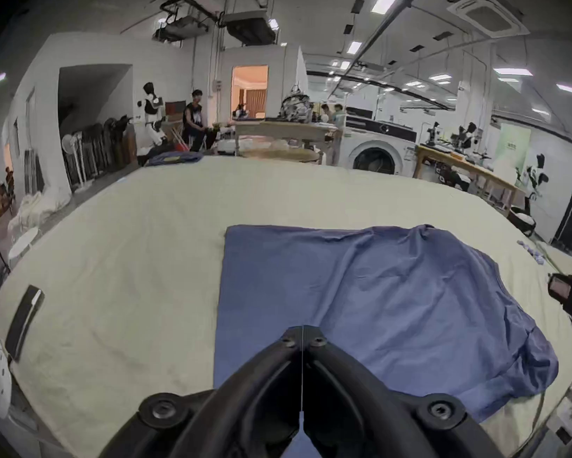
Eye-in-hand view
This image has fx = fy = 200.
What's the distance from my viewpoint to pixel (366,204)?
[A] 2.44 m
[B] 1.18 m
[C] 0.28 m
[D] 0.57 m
D
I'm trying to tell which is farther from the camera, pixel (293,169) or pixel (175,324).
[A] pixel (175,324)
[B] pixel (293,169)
B
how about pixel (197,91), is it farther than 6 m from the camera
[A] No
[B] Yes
A
